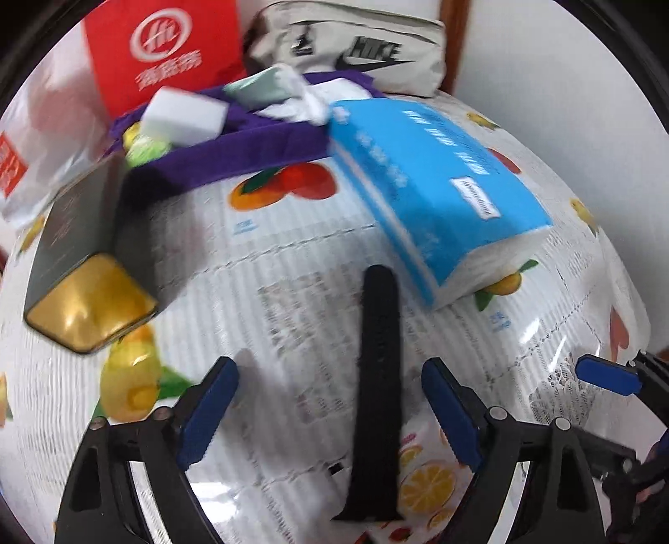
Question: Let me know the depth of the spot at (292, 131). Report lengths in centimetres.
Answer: 17

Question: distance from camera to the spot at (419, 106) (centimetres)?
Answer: 15

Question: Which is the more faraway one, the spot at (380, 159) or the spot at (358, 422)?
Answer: spot at (380, 159)

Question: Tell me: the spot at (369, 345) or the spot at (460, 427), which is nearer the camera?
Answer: spot at (460, 427)

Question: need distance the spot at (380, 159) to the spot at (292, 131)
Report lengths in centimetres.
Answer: 9

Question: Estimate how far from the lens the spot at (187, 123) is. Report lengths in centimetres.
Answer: 17

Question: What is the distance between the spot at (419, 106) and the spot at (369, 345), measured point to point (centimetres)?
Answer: 18

